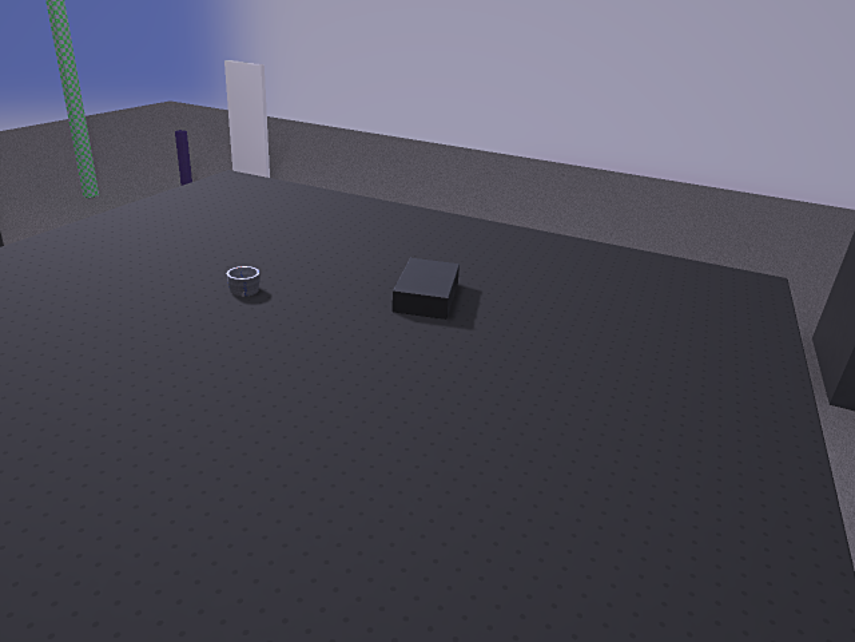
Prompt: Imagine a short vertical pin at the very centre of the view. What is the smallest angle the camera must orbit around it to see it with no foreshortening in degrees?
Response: 28

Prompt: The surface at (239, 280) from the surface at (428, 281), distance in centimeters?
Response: 18.1

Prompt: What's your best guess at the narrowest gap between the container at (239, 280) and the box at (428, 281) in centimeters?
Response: 13.5

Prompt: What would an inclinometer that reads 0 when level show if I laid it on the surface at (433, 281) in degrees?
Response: 0

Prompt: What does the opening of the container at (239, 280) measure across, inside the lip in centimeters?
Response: 2.7

